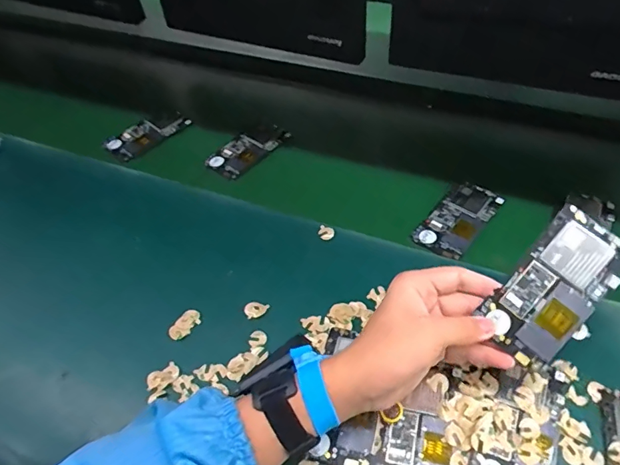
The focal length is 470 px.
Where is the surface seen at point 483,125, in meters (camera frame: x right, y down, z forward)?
(0.316, -0.194, 0.827)

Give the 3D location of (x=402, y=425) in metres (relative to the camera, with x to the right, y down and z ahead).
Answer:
(0.083, 0.172, 0.411)

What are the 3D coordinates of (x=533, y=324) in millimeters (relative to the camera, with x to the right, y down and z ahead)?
(180, 74, 363)

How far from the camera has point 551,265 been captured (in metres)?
0.365

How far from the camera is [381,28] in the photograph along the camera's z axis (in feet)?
2.327

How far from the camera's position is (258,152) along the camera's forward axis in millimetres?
686

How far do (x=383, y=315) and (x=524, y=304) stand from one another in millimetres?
116

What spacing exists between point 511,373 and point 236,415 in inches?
9.85

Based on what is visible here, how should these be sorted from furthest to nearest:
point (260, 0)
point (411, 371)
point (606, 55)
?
1. point (260, 0)
2. point (606, 55)
3. point (411, 371)

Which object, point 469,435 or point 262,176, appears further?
point 262,176

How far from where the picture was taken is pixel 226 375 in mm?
469

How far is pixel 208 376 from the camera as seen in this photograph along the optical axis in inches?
18.39

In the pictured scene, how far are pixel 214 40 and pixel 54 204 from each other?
0.368 m

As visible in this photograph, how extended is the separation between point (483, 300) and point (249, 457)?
0.731 feet

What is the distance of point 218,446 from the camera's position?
34.4 centimetres

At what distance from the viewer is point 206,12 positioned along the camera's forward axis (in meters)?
0.736

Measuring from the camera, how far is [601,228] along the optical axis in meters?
0.356

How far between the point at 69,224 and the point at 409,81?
2.002 feet

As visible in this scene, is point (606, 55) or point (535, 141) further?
point (535, 141)

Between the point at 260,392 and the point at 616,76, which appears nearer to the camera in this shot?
the point at 260,392

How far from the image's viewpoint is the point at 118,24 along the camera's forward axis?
0.837 metres

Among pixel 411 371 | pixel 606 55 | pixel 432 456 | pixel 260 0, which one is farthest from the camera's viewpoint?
pixel 260 0

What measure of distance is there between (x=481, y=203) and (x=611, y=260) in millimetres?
234
